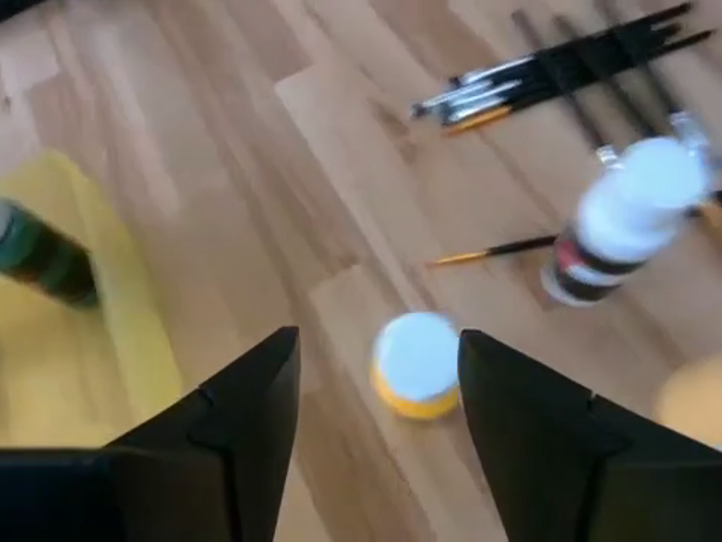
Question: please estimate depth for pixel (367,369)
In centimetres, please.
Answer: Its depth is about 24.9 centimetres.

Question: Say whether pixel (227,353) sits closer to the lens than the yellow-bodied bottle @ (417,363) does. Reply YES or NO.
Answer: NO.

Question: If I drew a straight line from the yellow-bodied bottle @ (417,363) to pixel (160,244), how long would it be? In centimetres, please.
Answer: They're about 20.5 centimetres apart.

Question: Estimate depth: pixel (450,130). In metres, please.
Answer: 0.295 metres from the camera.

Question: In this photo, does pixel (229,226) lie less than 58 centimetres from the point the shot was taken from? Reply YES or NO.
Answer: YES.

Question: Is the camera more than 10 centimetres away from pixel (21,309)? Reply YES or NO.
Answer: YES.

